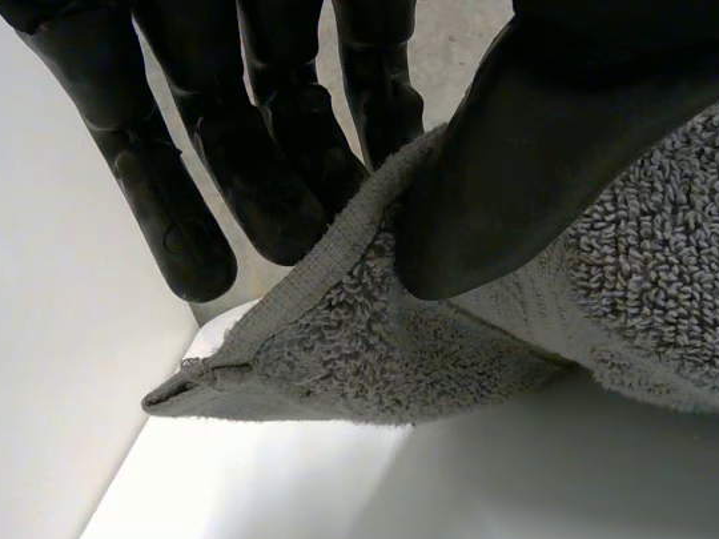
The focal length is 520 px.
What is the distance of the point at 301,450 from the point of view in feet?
1.040

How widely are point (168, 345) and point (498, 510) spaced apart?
1.319ft

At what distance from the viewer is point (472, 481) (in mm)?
260

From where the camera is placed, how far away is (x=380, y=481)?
277 millimetres

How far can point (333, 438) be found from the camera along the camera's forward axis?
31.7 cm

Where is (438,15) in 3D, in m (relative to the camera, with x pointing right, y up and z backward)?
(0.089, 0.286, -0.599)

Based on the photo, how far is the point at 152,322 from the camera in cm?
52.8

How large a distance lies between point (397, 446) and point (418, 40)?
477 mm

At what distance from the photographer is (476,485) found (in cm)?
25.7

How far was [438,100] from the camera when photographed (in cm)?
62.1

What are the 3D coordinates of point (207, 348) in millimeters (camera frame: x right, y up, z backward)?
(-160, -83, -545)

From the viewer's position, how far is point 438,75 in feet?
2.016

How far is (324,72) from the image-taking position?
600mm

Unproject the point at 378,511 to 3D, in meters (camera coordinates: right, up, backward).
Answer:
(0.010, -0.123, -0.260)
